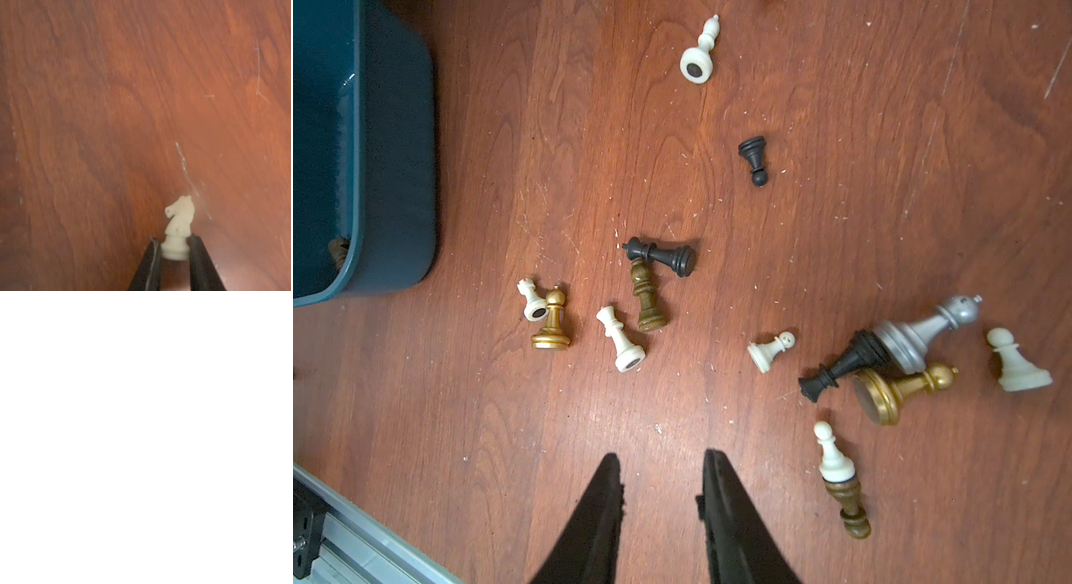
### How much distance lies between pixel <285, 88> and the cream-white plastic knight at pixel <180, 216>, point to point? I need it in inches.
approx. 4.6 inches

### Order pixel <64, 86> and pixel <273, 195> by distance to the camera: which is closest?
pixel <273, 195>

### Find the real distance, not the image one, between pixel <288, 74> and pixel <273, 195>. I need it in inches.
approx. 3.4 inches

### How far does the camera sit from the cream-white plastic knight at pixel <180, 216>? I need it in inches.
approx. 3.8 inches

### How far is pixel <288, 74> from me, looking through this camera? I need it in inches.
approx. 4.2 inches

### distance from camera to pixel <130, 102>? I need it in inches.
approx. 4.5 inches

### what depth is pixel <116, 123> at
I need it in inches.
approx. 4.5 inches

